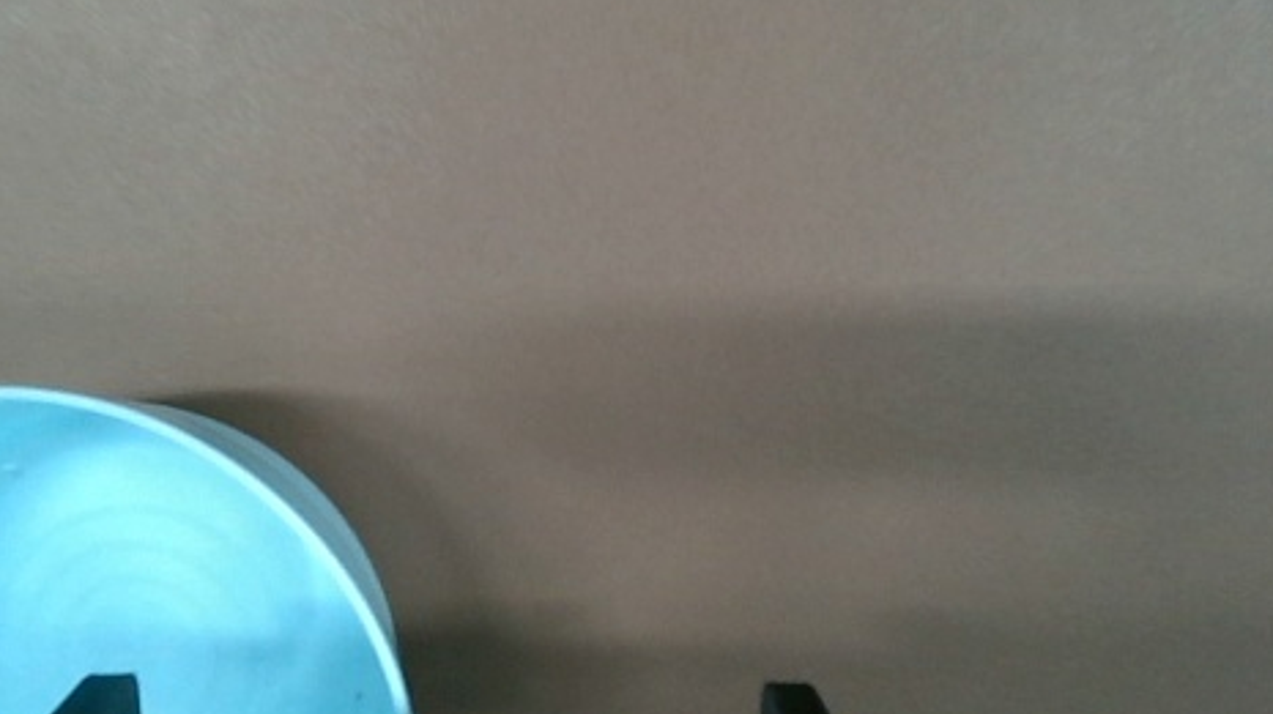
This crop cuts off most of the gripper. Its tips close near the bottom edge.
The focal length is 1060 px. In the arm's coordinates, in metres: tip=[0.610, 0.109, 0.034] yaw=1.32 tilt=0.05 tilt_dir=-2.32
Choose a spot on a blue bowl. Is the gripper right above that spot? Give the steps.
Blue bowl: at (31, 646)
Going straight down, the gripper lands at: (479, 622)
Gap right in the picture ≈ -0.084 m
Gap up in the picture ≈ -0.004 m
Picture right, in the arm's axes = (cos(yaw), sin(yaw)) = (cos(1.32), sin(1.32)) = (0.248, 0.969)
Picture up, in the arm's axes = (-sin(yaw), cos(yaw)) = (-0.969, 0.248)
Move = gap right · picture right + gap up · picture up = -0.084 · (0.248, 0.969) + (-0.004) · (-0.969, 0.248) = (-0.017, -0.082) m
New position = tip + move = (0.610, 0.109) + (-0.017, -0.082) = (0.593, 0.027) m
Length of the move = √((-0.017)² + (-0.082)²) = 0.084 m
Lined up (within 0.02 m)? 0.084 ≥ 0.02, so no
